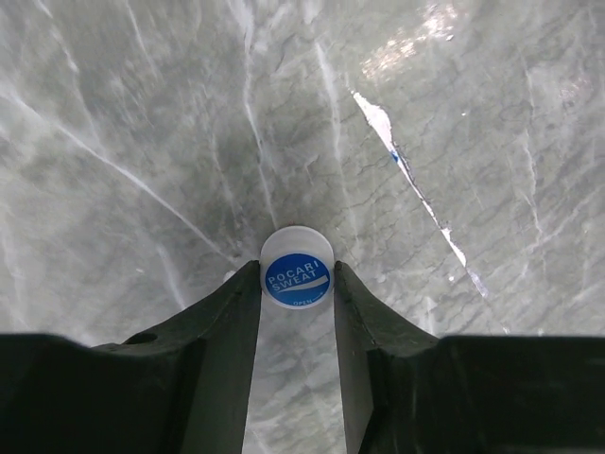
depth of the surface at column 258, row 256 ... 16cm.
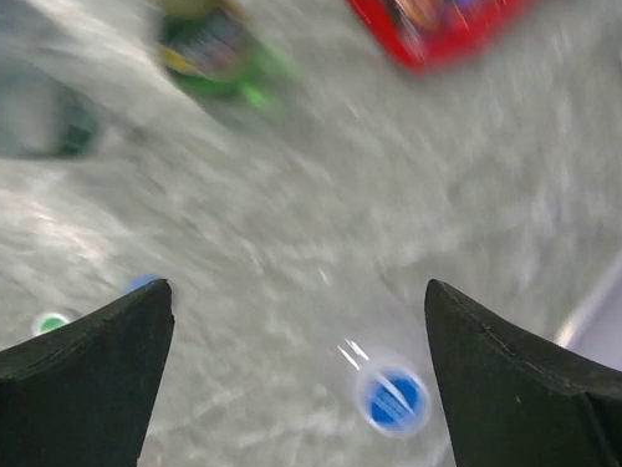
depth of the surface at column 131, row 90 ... 39cm.
